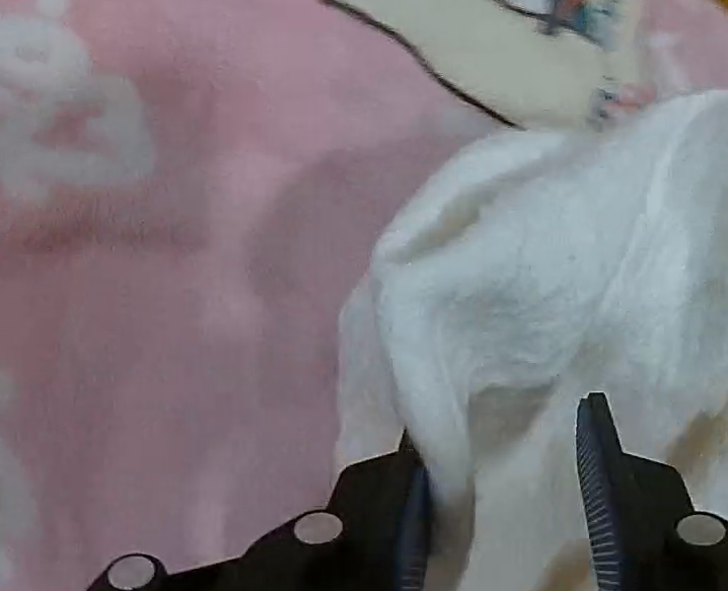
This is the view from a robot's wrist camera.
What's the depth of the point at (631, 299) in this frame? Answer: 5.4 in.
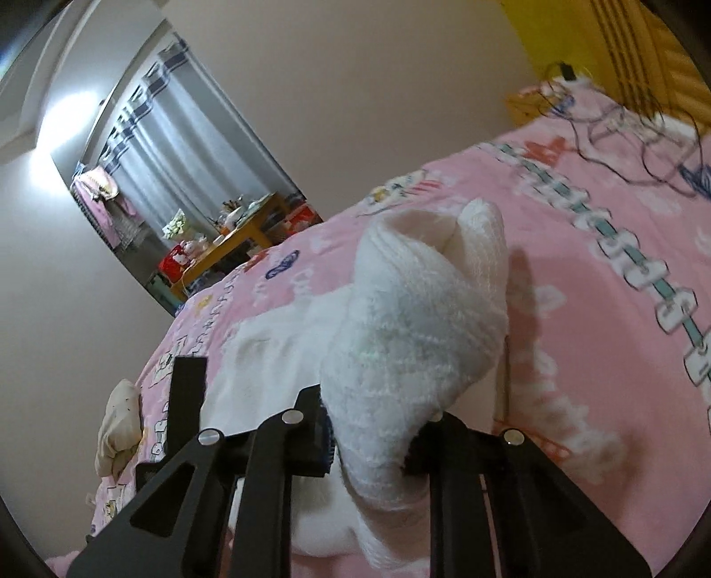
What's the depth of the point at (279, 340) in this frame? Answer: 17.6 in.
